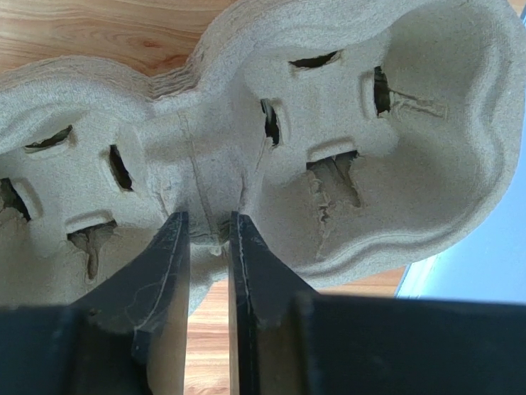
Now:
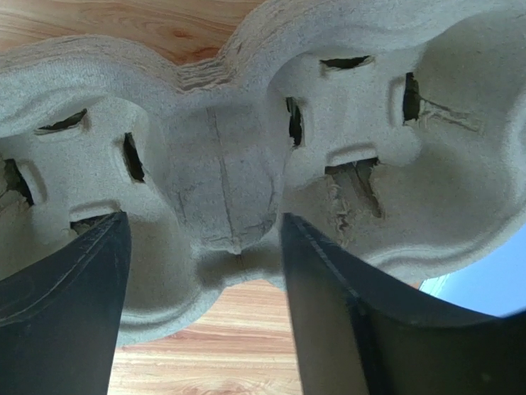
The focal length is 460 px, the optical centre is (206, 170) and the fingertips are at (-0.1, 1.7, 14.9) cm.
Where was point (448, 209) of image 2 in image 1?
[425, 194]
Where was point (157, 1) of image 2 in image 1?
[125, 14]
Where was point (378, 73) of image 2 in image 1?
[347, 69]
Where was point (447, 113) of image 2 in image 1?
[414, 102]
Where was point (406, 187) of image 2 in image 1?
[385, 176]
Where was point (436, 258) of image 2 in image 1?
[415, 242]
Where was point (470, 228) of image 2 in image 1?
[447, 211]
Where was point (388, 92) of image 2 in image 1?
[359, 87]
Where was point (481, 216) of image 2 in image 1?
[457, 199]
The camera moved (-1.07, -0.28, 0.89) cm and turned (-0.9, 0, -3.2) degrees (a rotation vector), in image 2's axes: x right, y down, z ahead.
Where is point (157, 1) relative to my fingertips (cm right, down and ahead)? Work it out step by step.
Match in image 1: (125, 14)
Lens distortion: small
Corrected for the turn = (125, 14) rotated by (0.9, 0, 3.2) degrees = (134, 2)
Shift in x = 134 - 157 = -23 px
Pixels from centre = 134 - 206 = -72 px
Depth = (focal length · move right - pixels from centre · move ahead) / shift = (460 · (-1.07) - (-72) · 0.89) / (-23) = (-492.2 - (-64.08)) / (-23) = -428.12 / (-23) = 18.6 cm
Right of the camera = (x - centre x) · depth / focal length = (157 - 206) · 18.6 / 460 = -2.0 cm
Down from the camera = (y - centre y) · depth / focal length = (1 - 170) · 18.6 / 460 = -6.8 cm
Offset = (right, down, depth) - fingertips = (-2.0, -6.8, 18.6) - (-0.1, 1.7, 14.9) = (-1.9, -8.5, 3.7) cm
If I closed now, would that point be between the fingertips? no
